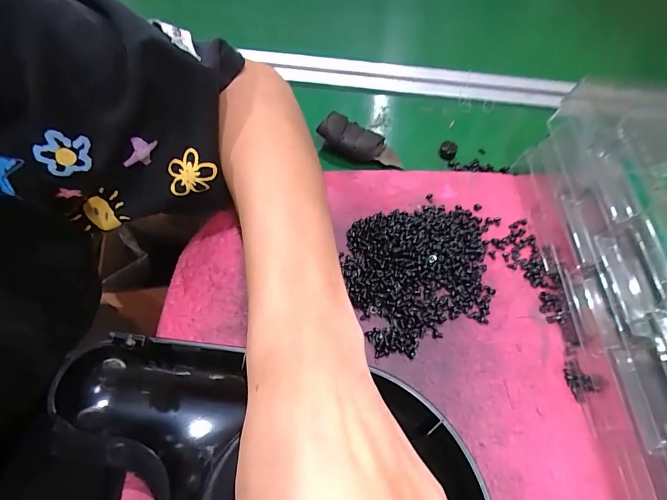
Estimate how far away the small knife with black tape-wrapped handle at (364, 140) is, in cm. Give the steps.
Opposite edges: (319, 123), (402, 168)
Actual size: about 7.7 cm
Size in the image = sqrt((402 - 319)^2 + (168 - 123)^2) = 94 px
Focal length: about 380 px
Depth = focal length * actual size / size in the image = 380 * 7.7 / 94 = 31.1 cm
